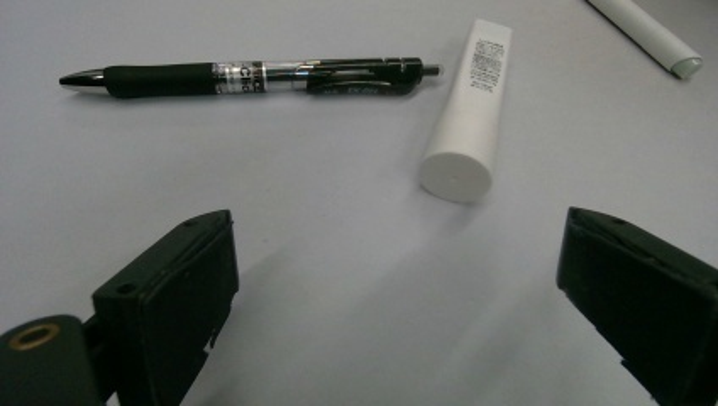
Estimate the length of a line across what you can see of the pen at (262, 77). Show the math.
True span ≈ 14.9 cm
Opposite edges: (60, 80), (437, 75)
Apparent span = √((437 − 60)² + (80 − 75)²) = 377 px
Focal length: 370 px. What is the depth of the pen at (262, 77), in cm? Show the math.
Distance = focal length × true span ÷ apparent span = 370 × 14.9 ÷ 377 = 14.6 cm
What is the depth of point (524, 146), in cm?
15.6
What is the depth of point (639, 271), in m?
0.068
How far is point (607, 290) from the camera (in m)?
0.076
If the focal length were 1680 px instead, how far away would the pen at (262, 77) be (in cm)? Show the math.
Distance = focal length × true span ÷ apparent span = 1680 × 14.9 ÷ 377 = 66.4 cm
